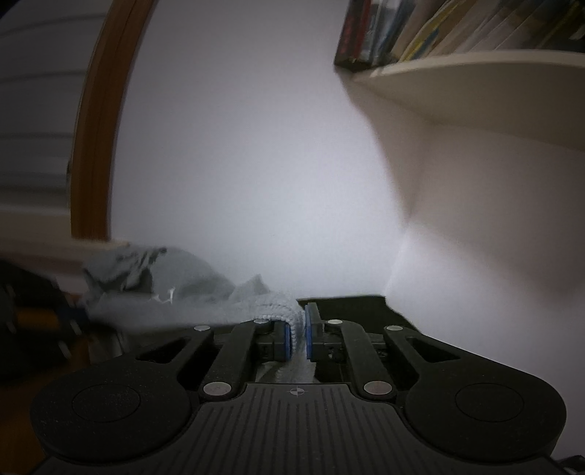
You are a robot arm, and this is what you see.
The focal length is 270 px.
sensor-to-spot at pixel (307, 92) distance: 421 millimeters
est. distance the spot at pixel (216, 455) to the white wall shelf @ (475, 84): 426 millimeters
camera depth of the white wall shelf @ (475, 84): 258 millimeters
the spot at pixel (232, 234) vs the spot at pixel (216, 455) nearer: The spot at pixel (216, 455)
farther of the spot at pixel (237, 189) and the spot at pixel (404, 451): The spot at pixel (237, 189)
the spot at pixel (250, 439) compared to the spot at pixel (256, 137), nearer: The spot at pixel (250, 439)
